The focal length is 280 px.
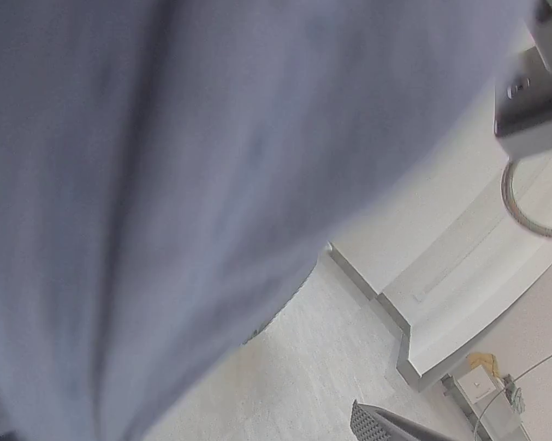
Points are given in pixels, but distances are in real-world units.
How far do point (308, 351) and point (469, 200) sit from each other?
1.634 m

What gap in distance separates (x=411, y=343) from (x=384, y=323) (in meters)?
0.305

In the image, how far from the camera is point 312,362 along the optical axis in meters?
0.984

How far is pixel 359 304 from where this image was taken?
2002 mm

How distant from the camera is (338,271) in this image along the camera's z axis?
2270mm

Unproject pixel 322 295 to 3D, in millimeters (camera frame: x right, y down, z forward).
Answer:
(278, 429, 1630)

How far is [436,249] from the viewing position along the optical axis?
6.795 feet

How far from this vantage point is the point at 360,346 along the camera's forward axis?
1.428 meters

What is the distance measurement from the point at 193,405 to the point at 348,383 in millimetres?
772

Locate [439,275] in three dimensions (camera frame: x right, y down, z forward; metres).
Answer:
(1.258, 0.370, 2.049)

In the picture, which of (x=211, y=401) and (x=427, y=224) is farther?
(x=427, y=224)

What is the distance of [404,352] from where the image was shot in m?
1.697

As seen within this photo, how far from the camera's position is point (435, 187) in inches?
79.92

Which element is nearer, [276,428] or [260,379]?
[276,428]

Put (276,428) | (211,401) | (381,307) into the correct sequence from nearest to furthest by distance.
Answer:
(211,401) → (276,428) → (381,307)

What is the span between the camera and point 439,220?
2016 mm

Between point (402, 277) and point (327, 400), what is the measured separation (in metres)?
1.565

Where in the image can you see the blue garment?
[70, 155]
